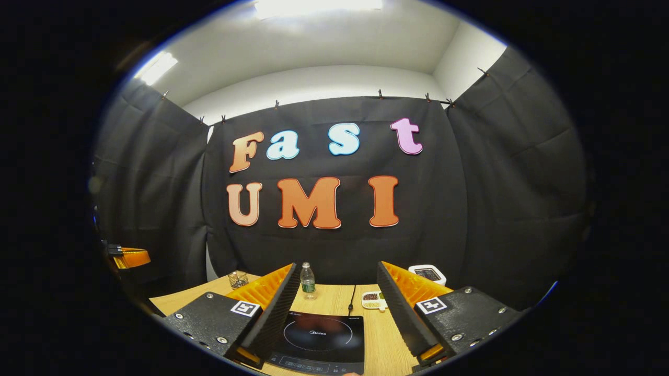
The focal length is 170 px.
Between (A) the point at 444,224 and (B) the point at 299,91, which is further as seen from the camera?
(B) the point at 299,91

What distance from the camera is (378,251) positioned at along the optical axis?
0.785m

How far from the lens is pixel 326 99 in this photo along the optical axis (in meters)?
1.008

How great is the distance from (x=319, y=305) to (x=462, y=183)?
103.1 centimetres

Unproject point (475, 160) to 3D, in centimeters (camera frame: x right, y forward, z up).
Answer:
(82.1, 70.7, 21.6)

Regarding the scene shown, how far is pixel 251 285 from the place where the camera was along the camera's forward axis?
0.093 m

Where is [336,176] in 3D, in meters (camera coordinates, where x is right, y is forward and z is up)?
(0.001, 0.876, 0.093)

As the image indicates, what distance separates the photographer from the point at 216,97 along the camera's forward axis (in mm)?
1211

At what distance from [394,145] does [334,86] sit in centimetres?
86.1

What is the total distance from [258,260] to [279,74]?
191.8 centimetres

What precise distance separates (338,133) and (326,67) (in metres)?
1.177

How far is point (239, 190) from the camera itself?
93.8 centimetres

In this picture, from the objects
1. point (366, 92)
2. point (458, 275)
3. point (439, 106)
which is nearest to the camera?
point (458, 275)

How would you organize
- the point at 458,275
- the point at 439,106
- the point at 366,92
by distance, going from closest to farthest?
the point at 458,275 → the point at 439,106 → the point at 366,92

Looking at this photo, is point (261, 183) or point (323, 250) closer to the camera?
point (323, 250)

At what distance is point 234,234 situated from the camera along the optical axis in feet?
2.964

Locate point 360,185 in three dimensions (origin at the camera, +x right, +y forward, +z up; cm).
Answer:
(12.8, 85.3, 4.2)

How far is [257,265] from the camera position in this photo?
856 mm

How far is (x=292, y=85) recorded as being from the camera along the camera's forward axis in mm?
1180

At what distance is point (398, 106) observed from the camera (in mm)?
931

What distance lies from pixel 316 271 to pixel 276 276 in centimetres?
80.1

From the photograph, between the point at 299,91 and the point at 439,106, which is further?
the point at 299,91

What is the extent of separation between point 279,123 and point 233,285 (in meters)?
1.126
